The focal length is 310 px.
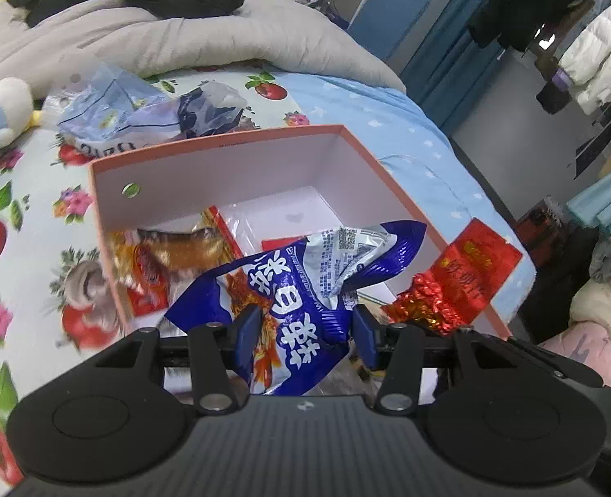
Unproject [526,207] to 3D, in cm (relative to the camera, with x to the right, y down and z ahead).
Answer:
(157.3, -28.2, 175.4)

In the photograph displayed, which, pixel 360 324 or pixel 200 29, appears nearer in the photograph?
pixel 360 324

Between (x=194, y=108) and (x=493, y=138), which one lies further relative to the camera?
(x=493, y=138)

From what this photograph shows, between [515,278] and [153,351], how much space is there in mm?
702

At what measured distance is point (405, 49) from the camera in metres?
1.845

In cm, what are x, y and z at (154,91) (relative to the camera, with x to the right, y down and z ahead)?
(-23.9, -24.4, 39.4)

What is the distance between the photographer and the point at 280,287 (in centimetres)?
15.4

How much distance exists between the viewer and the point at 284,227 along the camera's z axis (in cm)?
40.0

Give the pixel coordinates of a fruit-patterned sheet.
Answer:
(29, 212)

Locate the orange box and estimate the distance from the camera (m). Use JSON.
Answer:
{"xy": [209, 147], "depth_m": 0.289}

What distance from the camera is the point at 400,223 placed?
0.169 m

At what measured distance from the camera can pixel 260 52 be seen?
56.5cm

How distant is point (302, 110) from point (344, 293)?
1.670 feet

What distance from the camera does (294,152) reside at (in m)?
0.371

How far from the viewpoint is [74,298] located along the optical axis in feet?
0.825

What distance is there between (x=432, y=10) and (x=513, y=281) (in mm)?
2083

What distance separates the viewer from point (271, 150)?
34.6 centimetres

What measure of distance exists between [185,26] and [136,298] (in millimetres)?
559

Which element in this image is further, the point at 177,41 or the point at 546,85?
the point at 546,85
